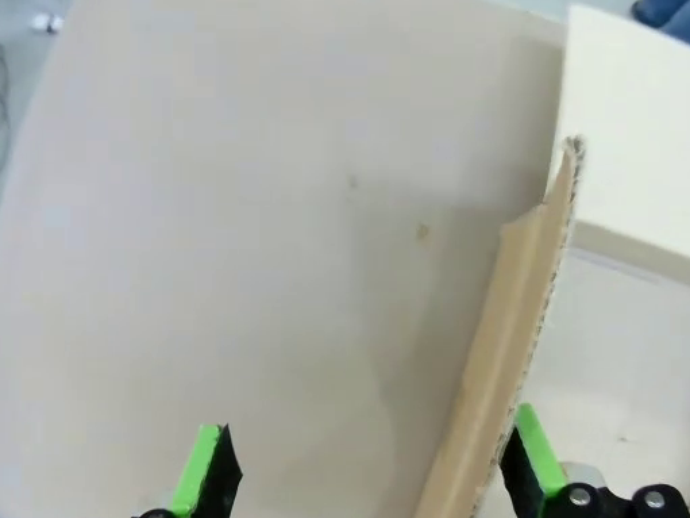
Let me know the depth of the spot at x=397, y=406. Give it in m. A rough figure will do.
About 0.33 m.
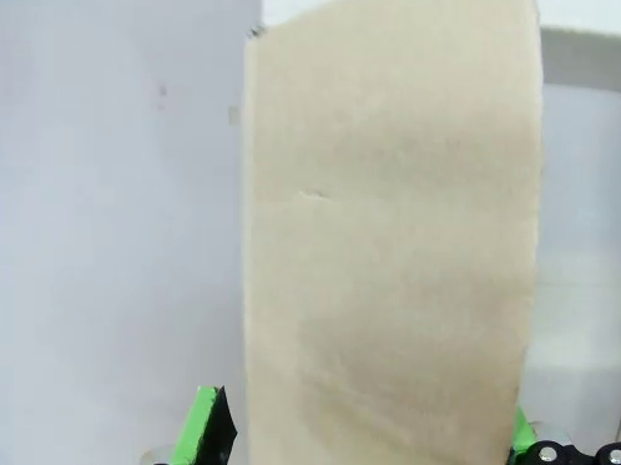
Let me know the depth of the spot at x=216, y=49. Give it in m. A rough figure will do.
About 0.29 m.
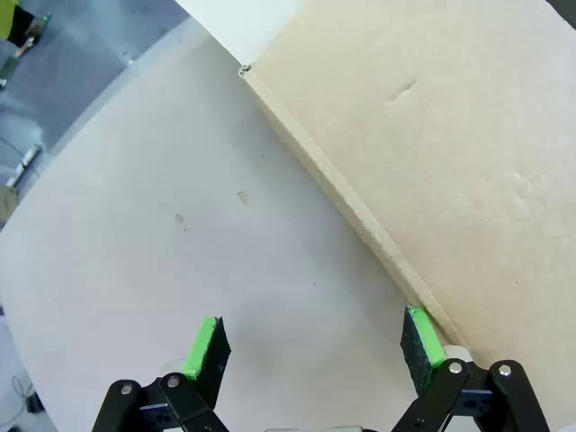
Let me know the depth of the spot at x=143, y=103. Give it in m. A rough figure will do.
About 0.29 m.
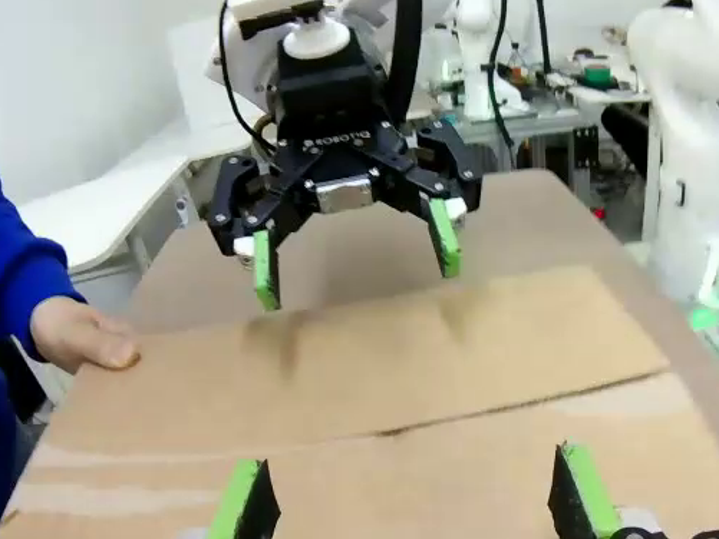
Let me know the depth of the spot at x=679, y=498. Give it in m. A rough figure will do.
About 0.16 m.
